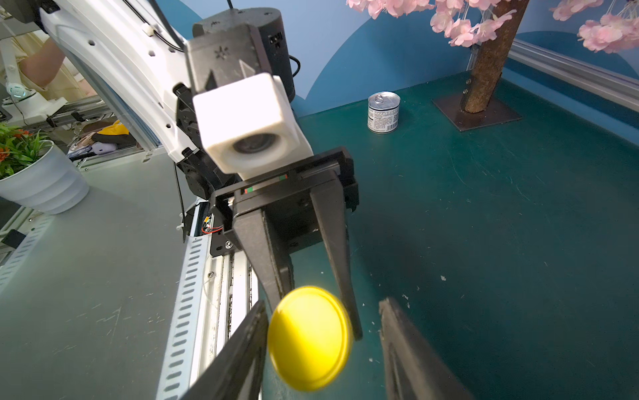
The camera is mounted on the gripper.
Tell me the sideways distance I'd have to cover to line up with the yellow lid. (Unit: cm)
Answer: 0.5 left
